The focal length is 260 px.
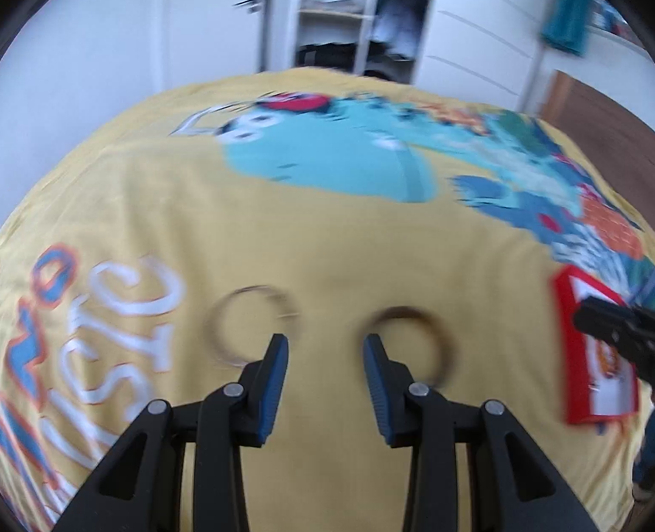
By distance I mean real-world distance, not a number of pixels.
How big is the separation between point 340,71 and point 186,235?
4.615ft

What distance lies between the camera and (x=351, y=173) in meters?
0.330

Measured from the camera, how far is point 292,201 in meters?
0.277

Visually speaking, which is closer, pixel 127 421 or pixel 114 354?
pixel 127 421

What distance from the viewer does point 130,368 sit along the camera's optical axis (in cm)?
14.4

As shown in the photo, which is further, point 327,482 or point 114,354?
point 114,354

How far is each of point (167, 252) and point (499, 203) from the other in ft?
1.519

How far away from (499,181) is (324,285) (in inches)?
16.73

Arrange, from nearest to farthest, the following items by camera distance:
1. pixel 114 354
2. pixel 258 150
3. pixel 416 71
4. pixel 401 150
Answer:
pixel 114 354, pixel 258 150, pixel 401 150, pixel 416 71

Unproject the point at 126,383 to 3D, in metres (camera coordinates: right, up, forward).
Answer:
(-0.148, -0.086, 0.135)

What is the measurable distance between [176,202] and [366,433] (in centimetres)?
29.4

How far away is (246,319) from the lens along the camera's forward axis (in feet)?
0.638

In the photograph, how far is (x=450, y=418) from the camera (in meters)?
0.060

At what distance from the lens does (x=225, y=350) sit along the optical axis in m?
0.177

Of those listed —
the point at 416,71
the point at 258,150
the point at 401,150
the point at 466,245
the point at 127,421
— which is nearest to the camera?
the point at 127,421

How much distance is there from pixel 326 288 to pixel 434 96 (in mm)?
1047

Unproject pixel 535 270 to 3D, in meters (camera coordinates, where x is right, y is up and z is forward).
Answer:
(0.273, -0.004, 0.262)

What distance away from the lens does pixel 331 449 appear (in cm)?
13.8

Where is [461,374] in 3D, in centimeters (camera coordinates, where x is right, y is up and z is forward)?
(10.9, -8.7, 17.8)

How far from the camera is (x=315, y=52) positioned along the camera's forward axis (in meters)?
1.085

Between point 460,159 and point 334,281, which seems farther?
point 460,159

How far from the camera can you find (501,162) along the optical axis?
480mm

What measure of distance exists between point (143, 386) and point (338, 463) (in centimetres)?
14.6
